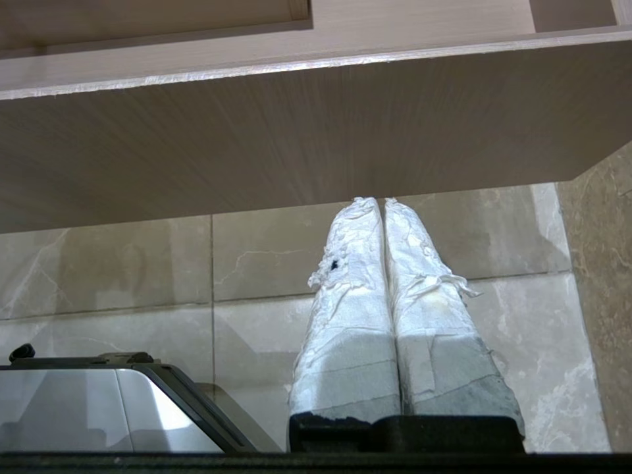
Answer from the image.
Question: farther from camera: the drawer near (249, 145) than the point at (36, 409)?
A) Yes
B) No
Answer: B

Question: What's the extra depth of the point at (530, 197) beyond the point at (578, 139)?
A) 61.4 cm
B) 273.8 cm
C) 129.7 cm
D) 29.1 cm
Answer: D

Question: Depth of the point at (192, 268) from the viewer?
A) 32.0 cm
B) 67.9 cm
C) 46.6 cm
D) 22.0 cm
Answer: B

